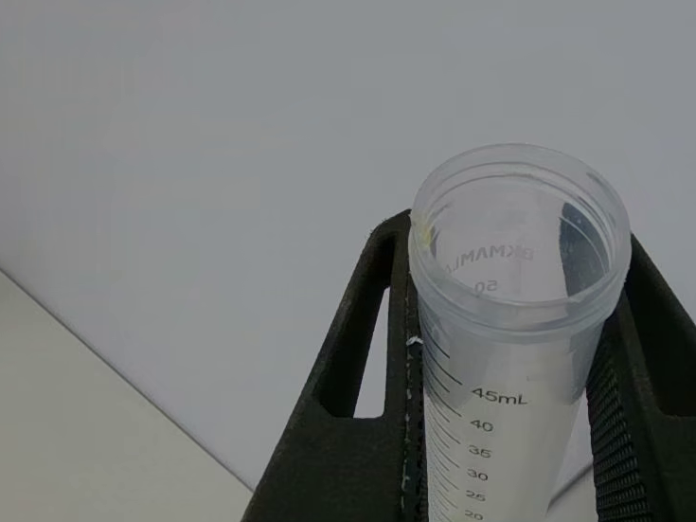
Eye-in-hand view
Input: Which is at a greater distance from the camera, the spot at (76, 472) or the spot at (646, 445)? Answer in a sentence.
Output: The spot at (76, 472), it's more distant.
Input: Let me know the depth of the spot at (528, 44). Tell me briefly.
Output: Around 21.5 cm.
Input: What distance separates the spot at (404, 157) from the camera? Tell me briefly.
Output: 25.7 cm, roughly.
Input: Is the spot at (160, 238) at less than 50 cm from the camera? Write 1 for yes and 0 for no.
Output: 1
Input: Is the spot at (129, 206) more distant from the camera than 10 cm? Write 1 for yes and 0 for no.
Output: 1
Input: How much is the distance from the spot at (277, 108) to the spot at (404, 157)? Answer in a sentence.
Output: They're about 6.4 cm apart.
